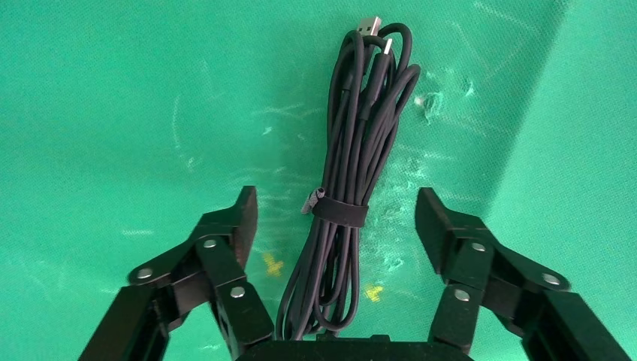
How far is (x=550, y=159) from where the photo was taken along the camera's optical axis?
188 mm

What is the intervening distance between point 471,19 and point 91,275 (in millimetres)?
273

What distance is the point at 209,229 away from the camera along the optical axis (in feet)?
0.408

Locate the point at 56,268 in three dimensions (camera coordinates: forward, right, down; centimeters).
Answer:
(20.7, -16.8, 5.3)

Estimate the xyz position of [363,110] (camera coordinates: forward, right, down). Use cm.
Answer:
(15.9, 2.2, -3.6)

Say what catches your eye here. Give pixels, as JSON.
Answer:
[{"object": "data cable", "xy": [359, 150]}]

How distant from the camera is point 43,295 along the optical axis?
0.211 metres

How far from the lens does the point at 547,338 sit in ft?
0.296

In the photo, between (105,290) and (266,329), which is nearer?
(266,329)

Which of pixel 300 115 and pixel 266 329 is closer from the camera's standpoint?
pixel 266 329

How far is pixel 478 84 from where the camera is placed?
18.1 centimetres

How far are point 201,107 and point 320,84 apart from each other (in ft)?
0.225

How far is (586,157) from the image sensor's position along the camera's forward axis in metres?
0.188

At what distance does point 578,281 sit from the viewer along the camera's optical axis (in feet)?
0.669

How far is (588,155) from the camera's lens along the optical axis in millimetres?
187

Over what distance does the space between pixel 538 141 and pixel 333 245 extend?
0.433 ft

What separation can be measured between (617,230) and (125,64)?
0.998 ft
